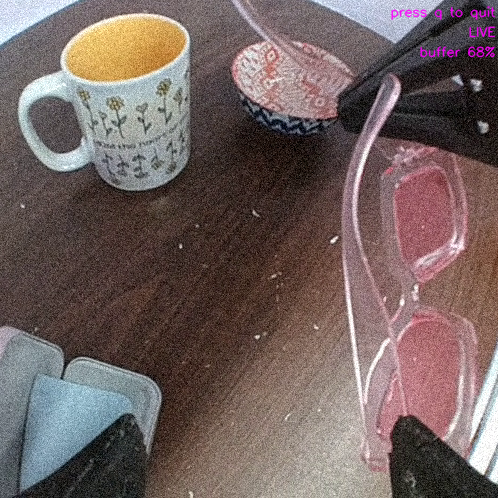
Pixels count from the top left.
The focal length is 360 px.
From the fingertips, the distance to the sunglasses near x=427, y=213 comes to 0.12 meters.
